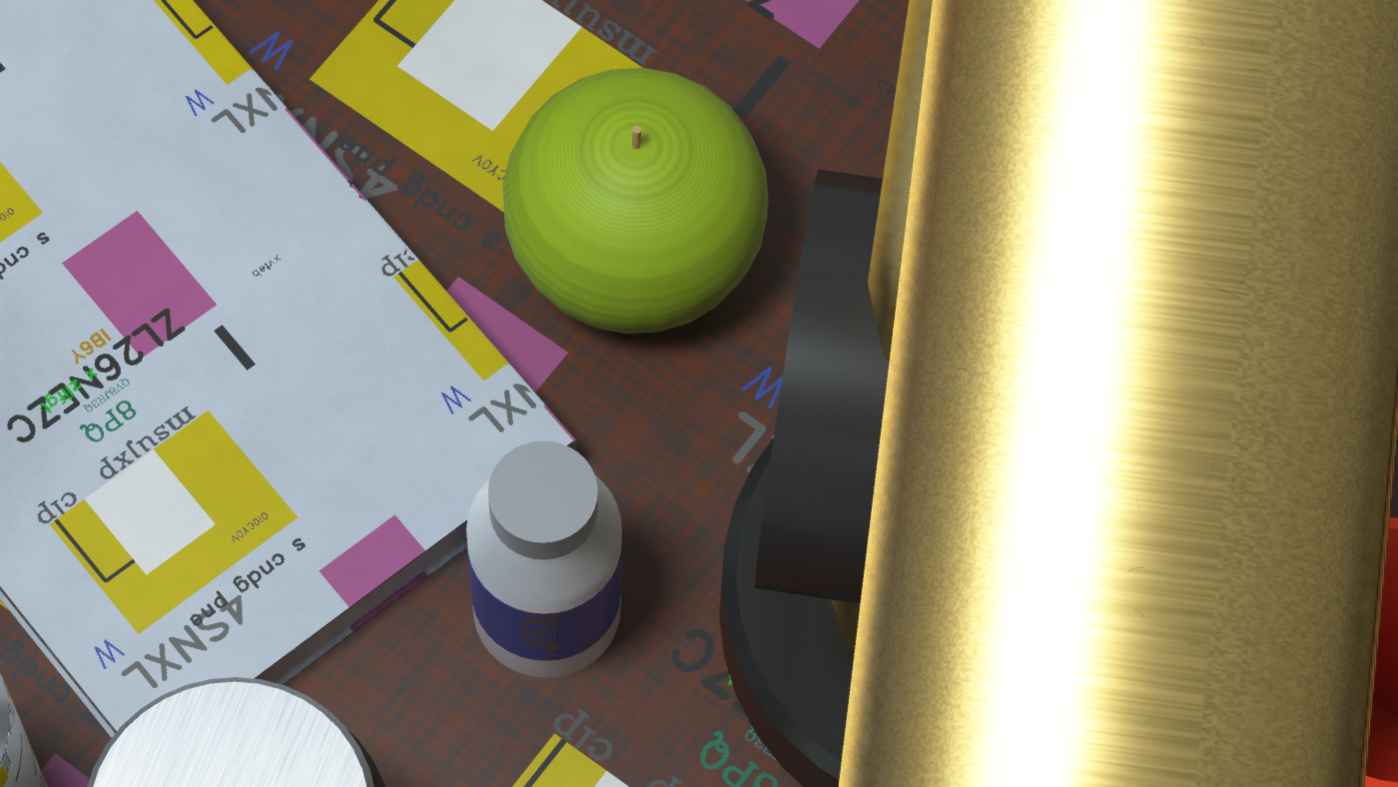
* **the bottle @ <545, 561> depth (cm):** 111.6
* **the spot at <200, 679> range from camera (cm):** 115.9
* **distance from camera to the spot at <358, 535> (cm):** 117.8
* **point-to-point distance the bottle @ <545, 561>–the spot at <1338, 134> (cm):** 50.0
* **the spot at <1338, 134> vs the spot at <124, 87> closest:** spot at <1338, 134>
